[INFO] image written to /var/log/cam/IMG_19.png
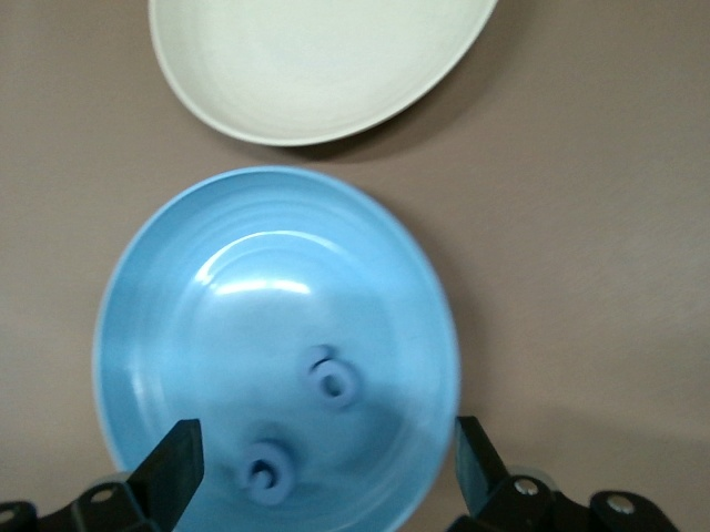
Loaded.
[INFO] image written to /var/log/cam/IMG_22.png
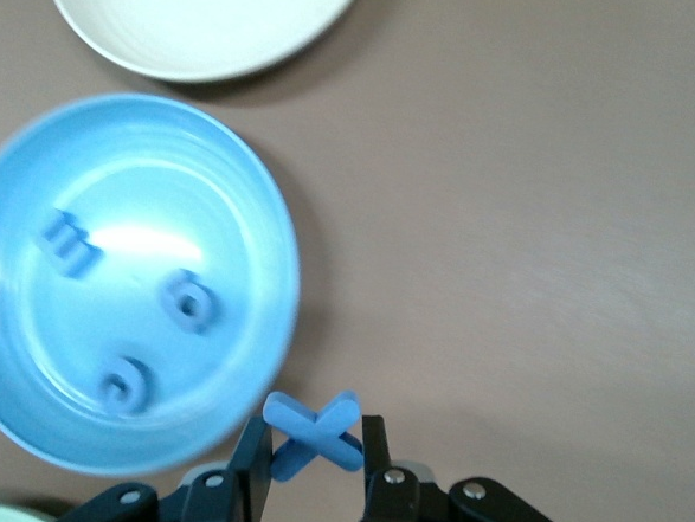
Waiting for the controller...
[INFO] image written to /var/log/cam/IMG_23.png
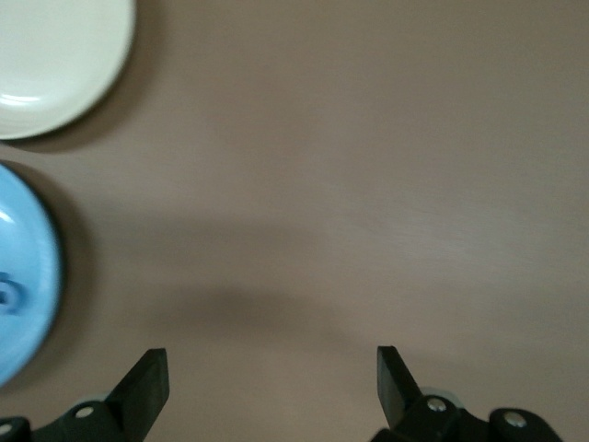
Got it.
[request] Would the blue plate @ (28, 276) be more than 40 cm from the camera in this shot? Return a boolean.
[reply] False
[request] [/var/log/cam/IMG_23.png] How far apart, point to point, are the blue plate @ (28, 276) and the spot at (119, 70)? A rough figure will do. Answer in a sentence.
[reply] The blue plate @ (28, 276) and the spot at (119, 70) sit about 18 cm from each other.
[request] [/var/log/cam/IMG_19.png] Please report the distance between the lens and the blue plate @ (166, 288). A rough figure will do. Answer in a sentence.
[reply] From the lens, the blue plate @ (166, 288) is about 24 cm away.
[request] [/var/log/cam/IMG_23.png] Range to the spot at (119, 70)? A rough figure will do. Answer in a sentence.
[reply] The camera sees the spot at (119, 70) at a depth of 29 cm.
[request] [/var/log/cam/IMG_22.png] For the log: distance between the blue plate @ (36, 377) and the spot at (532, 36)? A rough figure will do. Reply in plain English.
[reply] Straight-line distance, the blue plate @ (36, 377) to the spot at (532, 36): 34 cm.
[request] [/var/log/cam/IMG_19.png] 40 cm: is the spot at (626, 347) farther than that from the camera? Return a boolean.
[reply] False
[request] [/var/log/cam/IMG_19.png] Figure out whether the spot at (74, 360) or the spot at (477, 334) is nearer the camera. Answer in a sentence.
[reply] In the comparison between the spot at (477, 334) and the spot at (74, 360), the closer to the camera is the spot at (477, 334).
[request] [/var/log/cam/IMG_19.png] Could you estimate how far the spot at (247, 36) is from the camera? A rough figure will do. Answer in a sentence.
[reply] The spot at (247, 36) appears at a camera distance of 25 cm.
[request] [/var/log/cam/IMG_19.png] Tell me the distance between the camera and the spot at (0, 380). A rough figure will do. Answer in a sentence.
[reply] From the lens, the spot at (0, 380) is about 30 cm away.
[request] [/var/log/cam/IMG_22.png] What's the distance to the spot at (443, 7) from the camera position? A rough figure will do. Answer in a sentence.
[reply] The spot at (443, 7) has a depth from the camera of 25 cm.
